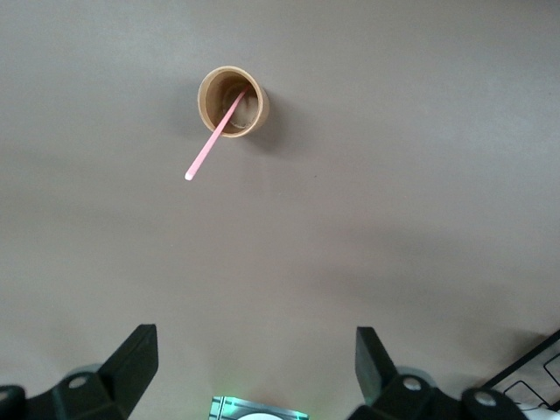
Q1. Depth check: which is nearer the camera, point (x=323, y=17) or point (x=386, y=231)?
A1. point (x=323, y=17)

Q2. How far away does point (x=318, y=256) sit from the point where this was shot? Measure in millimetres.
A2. approximately 587 mm

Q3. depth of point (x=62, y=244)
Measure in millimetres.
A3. approximately 596 mm

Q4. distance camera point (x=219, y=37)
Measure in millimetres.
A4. approximately 505 mm

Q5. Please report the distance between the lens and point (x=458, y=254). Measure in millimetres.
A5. approximately 578 mm

